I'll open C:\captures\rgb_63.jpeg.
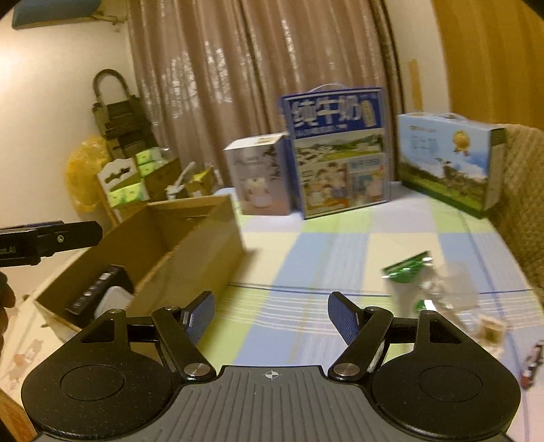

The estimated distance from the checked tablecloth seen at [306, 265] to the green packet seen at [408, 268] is 17.7 centimetres.
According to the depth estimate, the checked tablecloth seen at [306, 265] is 44.3 centimetres from the camera.
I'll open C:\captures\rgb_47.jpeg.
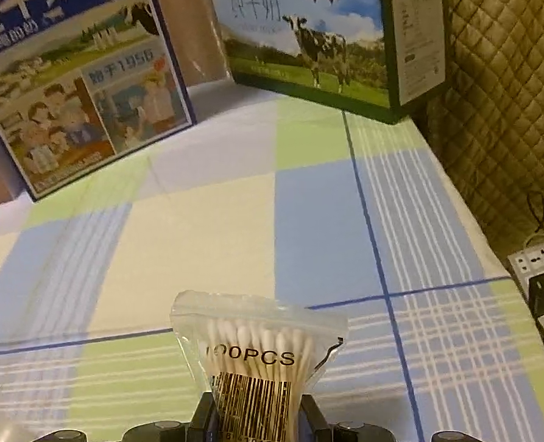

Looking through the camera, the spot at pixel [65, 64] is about 44.6 centimetres away.
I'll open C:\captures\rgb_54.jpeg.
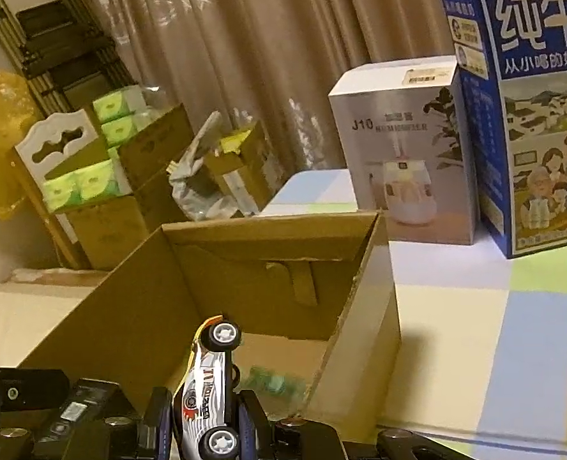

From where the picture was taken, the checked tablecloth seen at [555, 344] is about 35.2 centimetres away.
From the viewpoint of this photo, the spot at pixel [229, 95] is 173.7 centimetres away.
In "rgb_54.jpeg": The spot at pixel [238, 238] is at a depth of 41.0 centimetres.
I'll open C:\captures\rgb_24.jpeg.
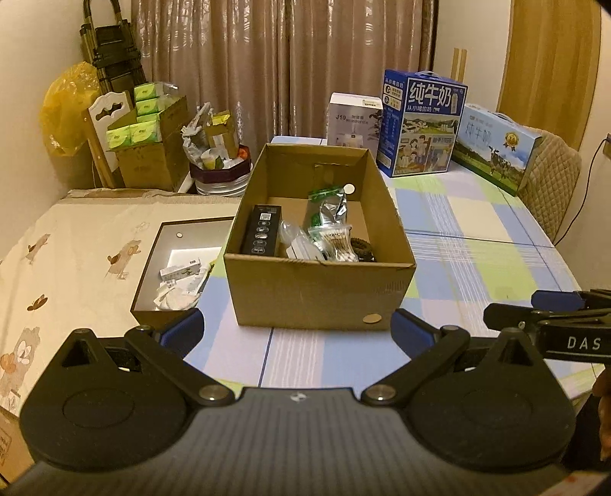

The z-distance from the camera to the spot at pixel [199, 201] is 110.3 centimetres.
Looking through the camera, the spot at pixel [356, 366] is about 33.4 centimetres away.
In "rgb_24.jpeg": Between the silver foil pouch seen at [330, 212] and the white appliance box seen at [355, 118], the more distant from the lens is the white appliance box.
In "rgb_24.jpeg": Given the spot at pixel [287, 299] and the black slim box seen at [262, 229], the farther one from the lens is the black slim box seen at [262, 229].
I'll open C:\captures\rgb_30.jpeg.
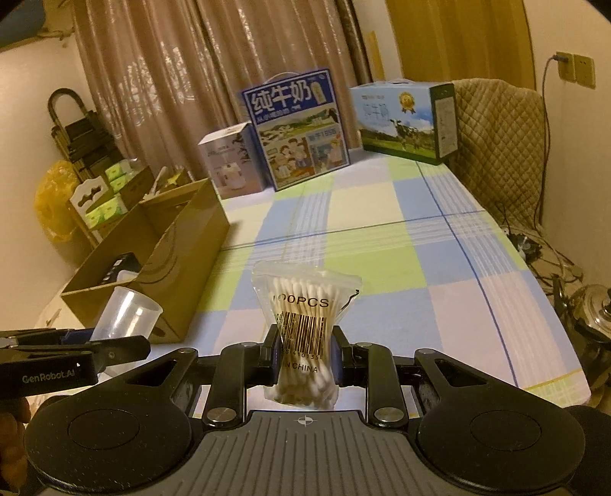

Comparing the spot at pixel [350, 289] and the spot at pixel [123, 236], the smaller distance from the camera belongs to the spot at pixel [350, 289].
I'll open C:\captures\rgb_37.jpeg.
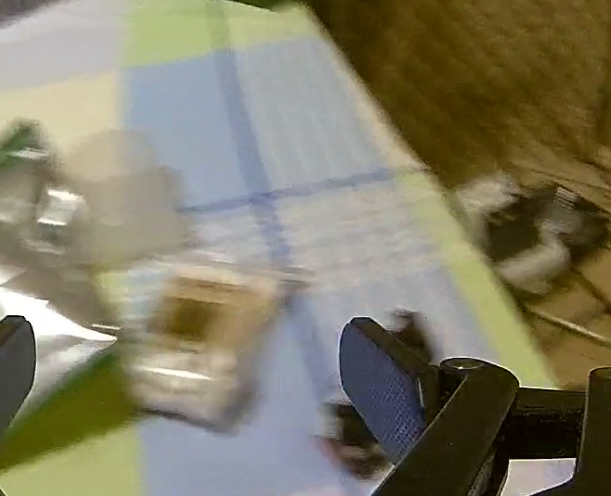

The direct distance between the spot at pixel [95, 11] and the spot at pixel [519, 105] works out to 54.7 centimetres.
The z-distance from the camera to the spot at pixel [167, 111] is 44.2 centimetres.
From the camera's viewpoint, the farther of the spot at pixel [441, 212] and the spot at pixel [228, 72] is the spot at pixel [228, 72].
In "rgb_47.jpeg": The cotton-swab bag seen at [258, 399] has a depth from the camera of 13.0 centimetres.
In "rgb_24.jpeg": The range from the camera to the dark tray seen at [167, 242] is 83.2 centimetres.
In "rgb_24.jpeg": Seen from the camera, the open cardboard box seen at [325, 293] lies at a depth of 32.2 centimetres.
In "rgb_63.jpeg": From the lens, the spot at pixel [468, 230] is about 41.2 centimetres away.
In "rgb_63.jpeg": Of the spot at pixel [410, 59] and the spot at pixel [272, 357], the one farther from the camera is the spot at pixel [410, 59].
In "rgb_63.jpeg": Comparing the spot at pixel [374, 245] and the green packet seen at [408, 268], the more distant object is the spot at pixel [374, 245].
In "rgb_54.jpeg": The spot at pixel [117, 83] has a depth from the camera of 186.9 centimetres.
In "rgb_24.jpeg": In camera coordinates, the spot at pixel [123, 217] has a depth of 102.9 centimetres.
